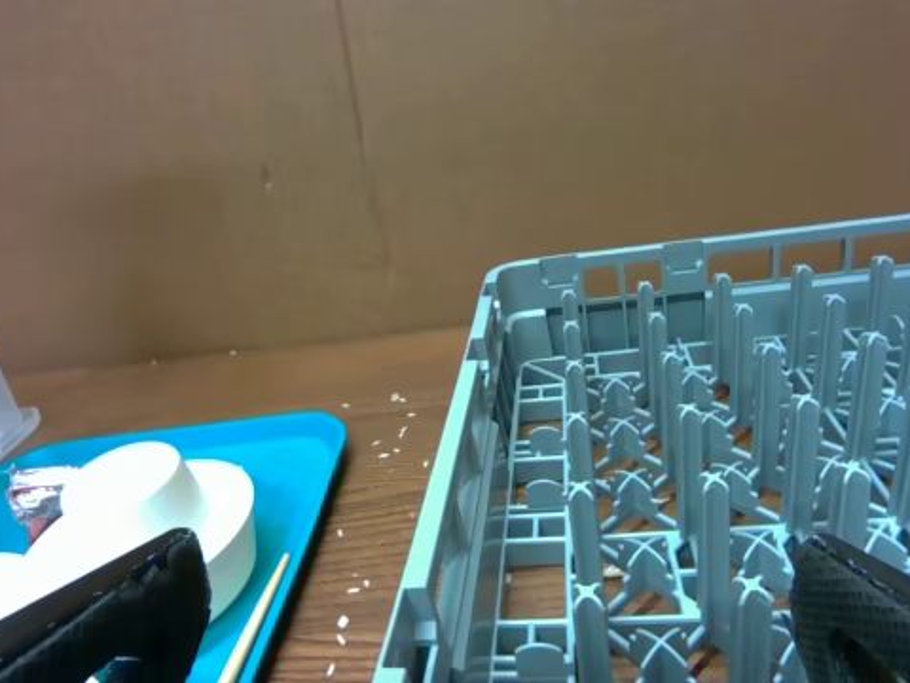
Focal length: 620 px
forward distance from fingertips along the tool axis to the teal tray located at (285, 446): 32.5 centimetres
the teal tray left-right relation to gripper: Left
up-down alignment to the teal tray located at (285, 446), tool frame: Down: 20.3 centimetres
